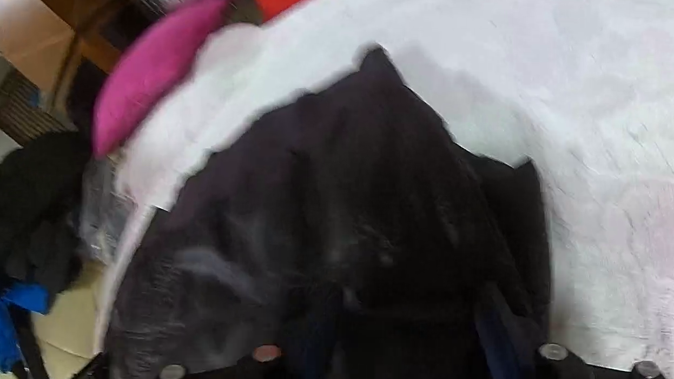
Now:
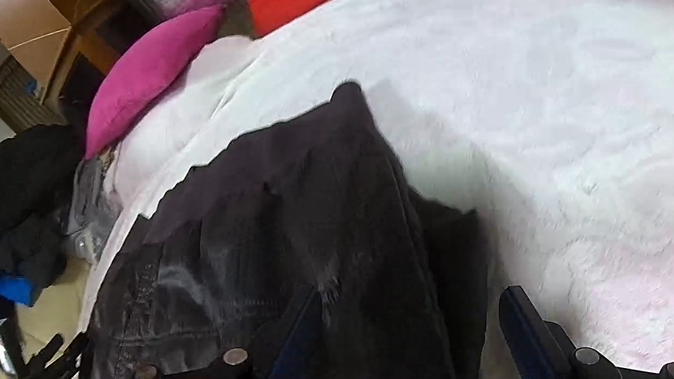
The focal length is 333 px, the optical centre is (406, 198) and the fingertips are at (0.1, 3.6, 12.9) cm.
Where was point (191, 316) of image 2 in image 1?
[219, 298]
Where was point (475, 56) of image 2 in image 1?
[501, 19]
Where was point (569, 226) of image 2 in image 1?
[620, 173]
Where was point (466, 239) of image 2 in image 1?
[525, 189]
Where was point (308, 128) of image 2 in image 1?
[336, 97]
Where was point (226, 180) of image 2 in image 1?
[252, 153]
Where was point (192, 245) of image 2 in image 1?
[217, 223]
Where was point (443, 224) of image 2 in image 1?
[498, 176]
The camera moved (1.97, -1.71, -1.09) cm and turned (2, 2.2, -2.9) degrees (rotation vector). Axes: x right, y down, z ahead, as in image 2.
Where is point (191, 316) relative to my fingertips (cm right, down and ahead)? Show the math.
Match in image 1: (219, 298)
Lens distortion: too large to triangulate
Estimated depth ≈ 16.7 cm
Right of the camera ≈ -13.5 cm
Down from the camera ≈ 7.4 cm
Offset = (right, down, depth) - fingertips = (-13.5, 7.4, 16.7) - (0.1, 3.6, 12.9) = (-13.6, 3.8, 3.8) cm
If I closed now, would that point be between the fingertips? no
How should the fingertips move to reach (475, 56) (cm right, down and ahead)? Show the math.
Match in image 1: (501, 19)
Lens distortion: too large to triangulate
Estimated depth ≈ 26.0 cm
Right of the camera ≈ 5.8 cm
Down from the camera ≈ -12.1 cm
Offset = (right, down, depth) - fingertips = (5.8, -12.1, 26.0) - (0.1, 3.6, 12.9) = (5.7, -15.7, 13.1) cm
If I closed now, would that point be between the fingertips? no
